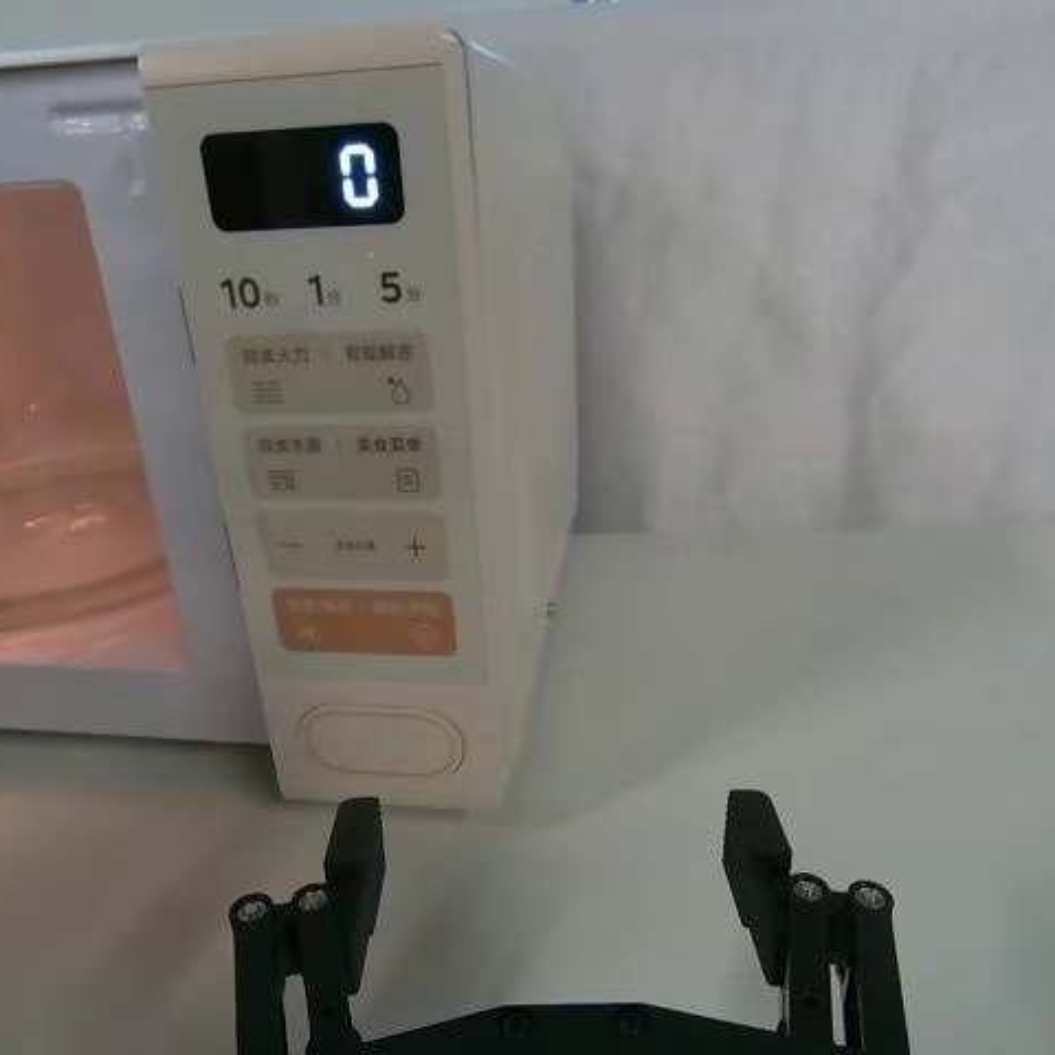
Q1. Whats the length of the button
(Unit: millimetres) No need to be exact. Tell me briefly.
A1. Roughly 55 mm.

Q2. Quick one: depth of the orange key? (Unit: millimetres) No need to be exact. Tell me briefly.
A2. The orange key sits about 270 mm away.

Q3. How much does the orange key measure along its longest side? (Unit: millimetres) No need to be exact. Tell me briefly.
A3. I'd say 57 mm.

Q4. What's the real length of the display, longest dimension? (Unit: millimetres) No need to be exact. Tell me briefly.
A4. Estimated 52 mm.

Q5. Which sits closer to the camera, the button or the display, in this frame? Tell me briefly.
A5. the display

